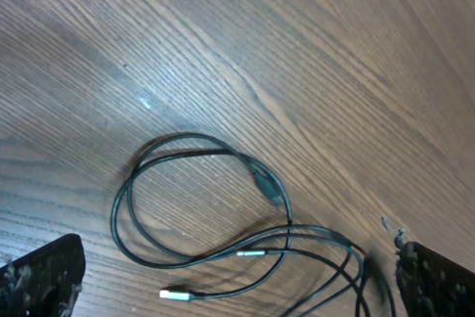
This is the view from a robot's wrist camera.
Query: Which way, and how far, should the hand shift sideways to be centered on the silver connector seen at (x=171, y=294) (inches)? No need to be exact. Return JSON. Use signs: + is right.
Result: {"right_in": -3}
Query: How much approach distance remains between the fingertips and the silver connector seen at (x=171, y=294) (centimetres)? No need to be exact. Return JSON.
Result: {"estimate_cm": 14}
